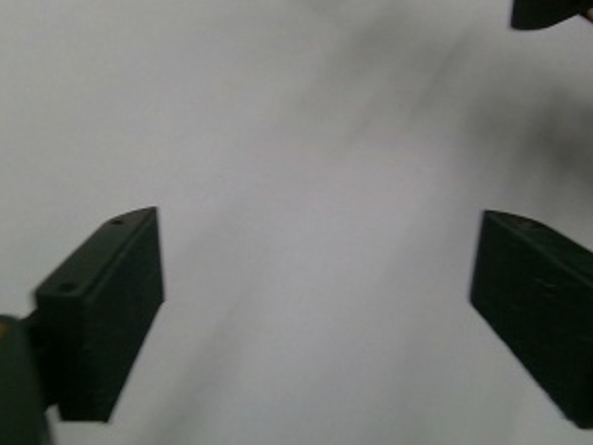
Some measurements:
Input: Which object has the greater depth, the spot at pixel <247, 331> or the spot at pixel <565, 91>?
Output: spot at pixel <565, 91>
Input: depth of the spot at pixel <537, 169>
[cm] Digits only.
Output: 29
Input: From this vantage point, how far off is the spot at pixel <83, 285> in cm? Digits only.
Output: 7
